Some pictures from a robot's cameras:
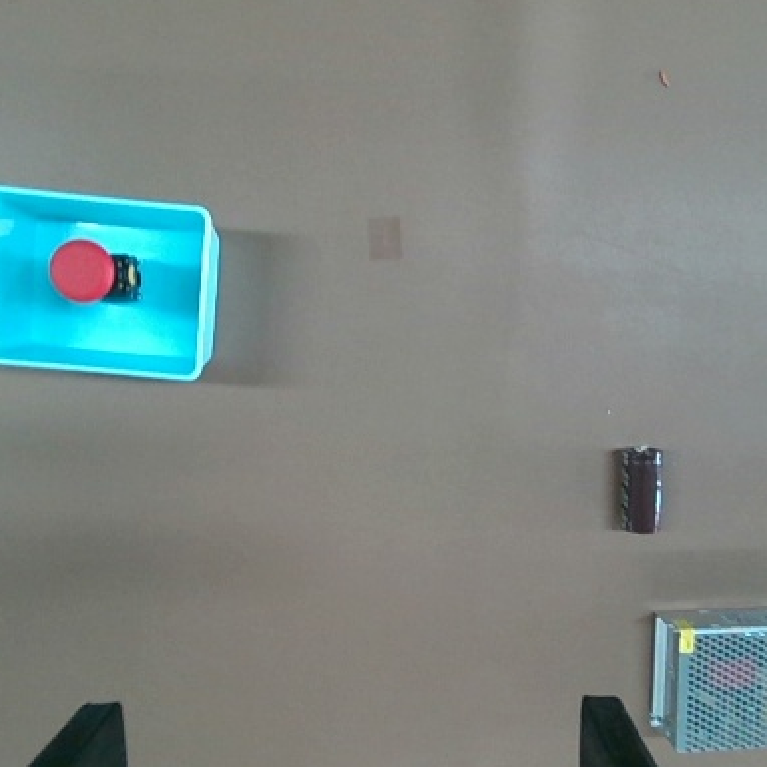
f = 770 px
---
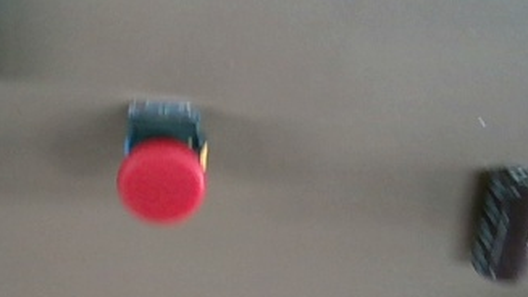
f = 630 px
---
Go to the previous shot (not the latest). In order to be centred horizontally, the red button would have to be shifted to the right.
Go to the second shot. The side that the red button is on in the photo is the left.
